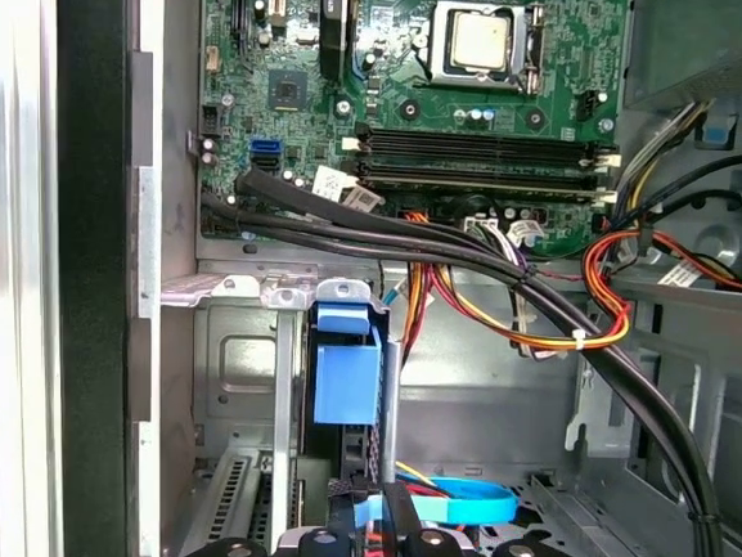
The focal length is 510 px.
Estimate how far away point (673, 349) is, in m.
0.25
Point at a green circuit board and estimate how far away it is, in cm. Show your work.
Position in the image: (248, 72)
Edge pixels: (201, 91), (617, 91)
Size in the image = 617 − 201 = 416 px
Actual size ≈ 24.5 cm
Distance = focal length × actual size / size in the image = 510 × 24.5 / 416 = 30.0 cm
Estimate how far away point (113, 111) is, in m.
0.14
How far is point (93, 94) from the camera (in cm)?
13.8
